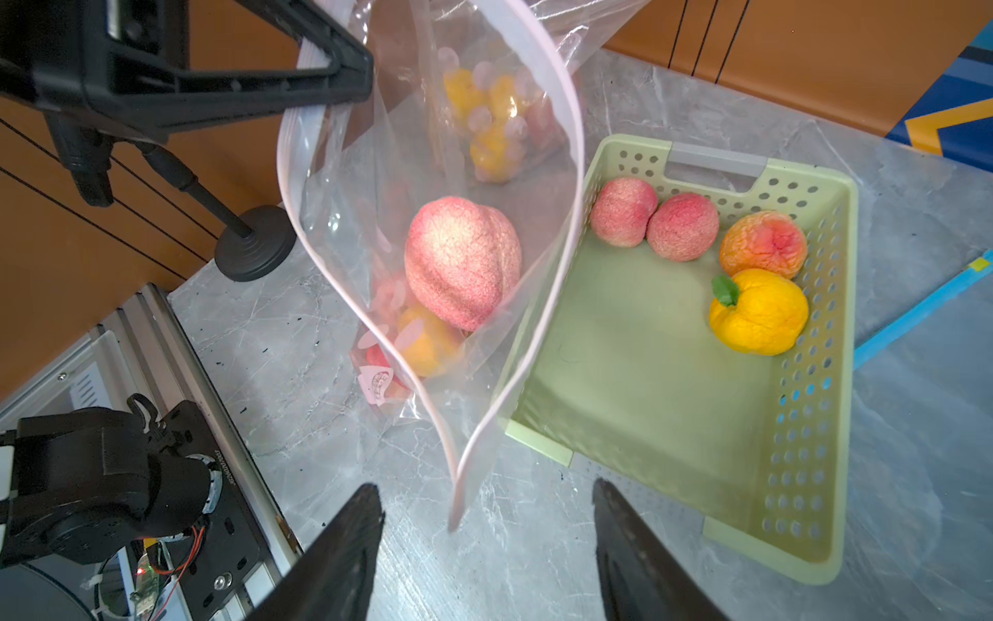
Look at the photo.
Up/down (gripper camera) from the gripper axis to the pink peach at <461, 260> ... up
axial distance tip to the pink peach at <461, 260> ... 89 millimeters
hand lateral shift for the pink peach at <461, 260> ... left 13 millimeters
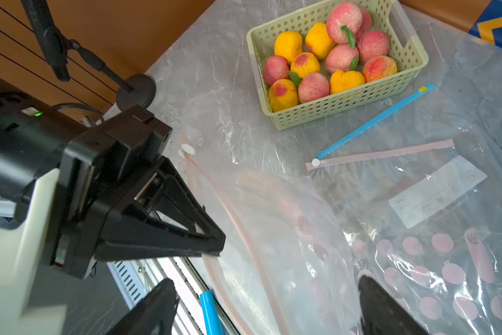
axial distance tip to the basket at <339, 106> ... 380 millimeters
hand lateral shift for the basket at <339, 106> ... right 141 millimeters
